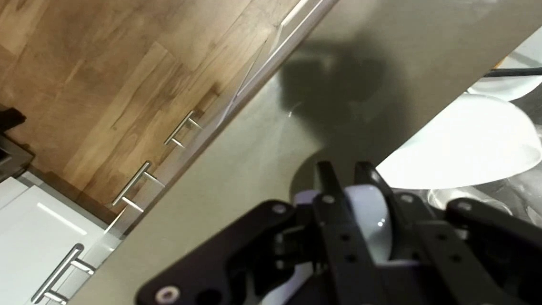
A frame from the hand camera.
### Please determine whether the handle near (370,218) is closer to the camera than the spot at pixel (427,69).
Yes

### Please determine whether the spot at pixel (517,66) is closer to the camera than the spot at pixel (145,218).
No

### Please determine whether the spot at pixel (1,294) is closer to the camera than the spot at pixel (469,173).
No

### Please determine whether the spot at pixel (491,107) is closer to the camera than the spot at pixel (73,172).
Yes

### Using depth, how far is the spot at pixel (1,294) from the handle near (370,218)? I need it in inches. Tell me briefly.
Close to 47.4 inches.

